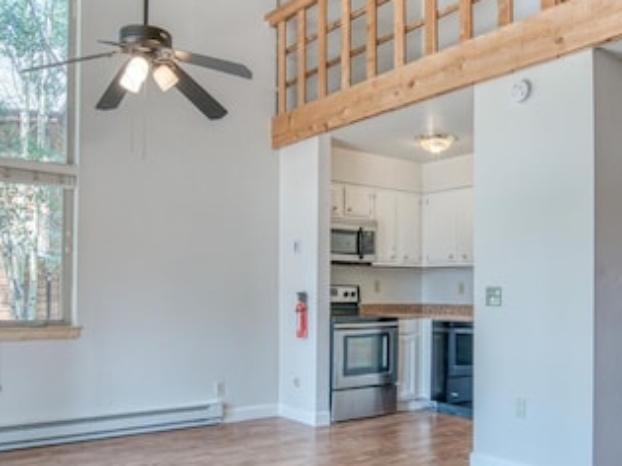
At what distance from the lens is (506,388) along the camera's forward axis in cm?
424

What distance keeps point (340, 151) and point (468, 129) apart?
4.52 feet

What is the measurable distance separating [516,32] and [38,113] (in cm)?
360

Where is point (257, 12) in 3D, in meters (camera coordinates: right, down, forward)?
(-0.47, -1.99, 6.37)

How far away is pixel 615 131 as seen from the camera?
13.0 ft

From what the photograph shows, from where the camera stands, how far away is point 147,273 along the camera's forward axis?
5746 millimetres

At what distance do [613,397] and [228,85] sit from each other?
4.04 metres

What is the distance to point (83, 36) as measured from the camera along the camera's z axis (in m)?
5.60

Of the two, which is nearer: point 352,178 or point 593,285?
point 593,285

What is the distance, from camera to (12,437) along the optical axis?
5153mm

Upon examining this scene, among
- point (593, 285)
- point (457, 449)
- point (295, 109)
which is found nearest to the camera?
point (593, 285)

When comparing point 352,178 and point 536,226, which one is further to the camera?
point 352,178

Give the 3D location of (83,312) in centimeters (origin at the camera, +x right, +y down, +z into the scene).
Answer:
(-172, 61, 547)

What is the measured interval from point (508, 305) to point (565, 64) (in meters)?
1.46

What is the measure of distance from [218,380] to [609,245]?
346 cm

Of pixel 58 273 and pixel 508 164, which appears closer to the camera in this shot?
pixel 508 164

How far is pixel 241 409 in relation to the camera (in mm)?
6117

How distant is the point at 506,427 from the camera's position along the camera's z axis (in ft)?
13.9

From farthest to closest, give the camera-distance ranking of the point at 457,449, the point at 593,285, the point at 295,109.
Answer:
1. the point at 295,109
2. the point at 457,449
3. the point at 593,285

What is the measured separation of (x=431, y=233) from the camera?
23.6 ft

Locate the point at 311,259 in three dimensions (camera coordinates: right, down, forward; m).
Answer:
(0.01, 0.23, 6.03)

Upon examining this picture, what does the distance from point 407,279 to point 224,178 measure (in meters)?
2.40

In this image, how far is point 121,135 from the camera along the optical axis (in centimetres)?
569
